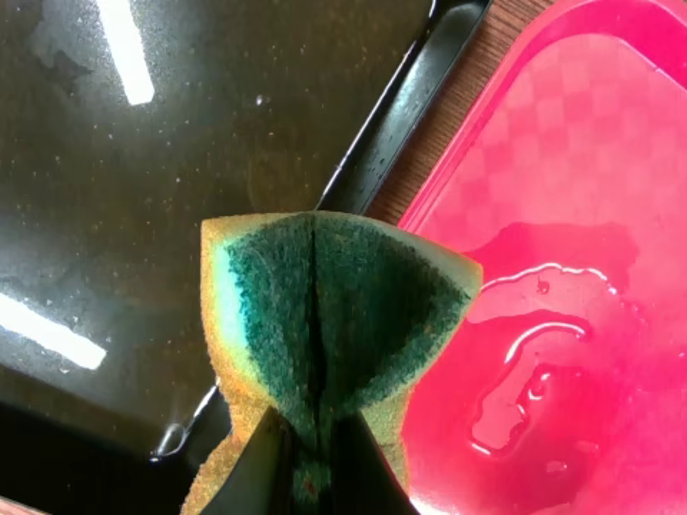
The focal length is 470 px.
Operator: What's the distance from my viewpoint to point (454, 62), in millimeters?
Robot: I'd estimate 188mm.
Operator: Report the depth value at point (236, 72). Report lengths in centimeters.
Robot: The depth is 18.0cm.
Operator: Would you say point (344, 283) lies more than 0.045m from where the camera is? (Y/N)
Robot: Y
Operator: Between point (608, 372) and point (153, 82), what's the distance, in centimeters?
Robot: roughly 25.4cm
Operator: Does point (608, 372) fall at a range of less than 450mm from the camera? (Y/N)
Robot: Y
